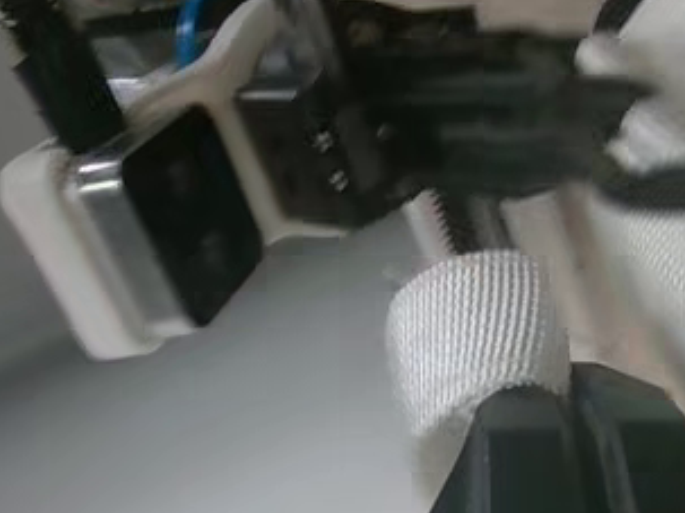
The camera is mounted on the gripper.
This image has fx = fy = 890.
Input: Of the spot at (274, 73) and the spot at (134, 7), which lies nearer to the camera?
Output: the spot at (274, 73)
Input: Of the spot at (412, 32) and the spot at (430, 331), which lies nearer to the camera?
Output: the spot at (430, 331)
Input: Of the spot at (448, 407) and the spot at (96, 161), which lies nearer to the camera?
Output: the spot at (448, 407)
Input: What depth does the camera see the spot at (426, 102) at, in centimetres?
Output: 20.2 cm
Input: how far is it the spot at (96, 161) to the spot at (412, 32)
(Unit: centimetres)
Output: 7.5 cm
